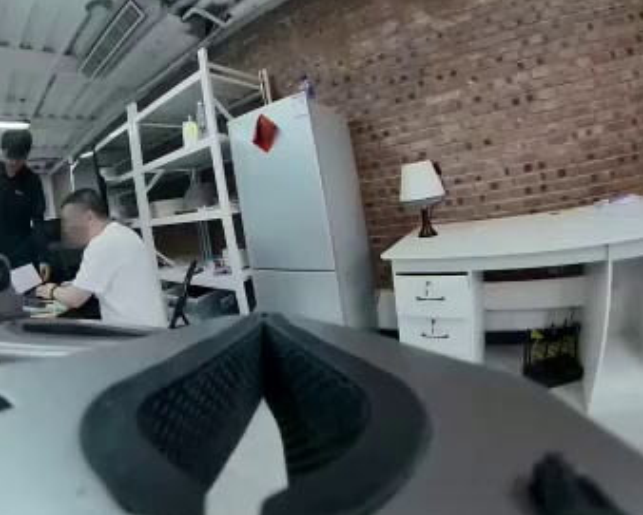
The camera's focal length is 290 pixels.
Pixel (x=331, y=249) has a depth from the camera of 1.36 m.
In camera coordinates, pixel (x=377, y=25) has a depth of 1.45 m.
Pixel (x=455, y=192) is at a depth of 1.60 m.
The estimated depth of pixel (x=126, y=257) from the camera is 1.09 m.
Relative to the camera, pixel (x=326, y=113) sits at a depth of 1.40 m.
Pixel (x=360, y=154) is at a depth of 1.77 m.
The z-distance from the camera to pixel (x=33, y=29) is 1.23 m.
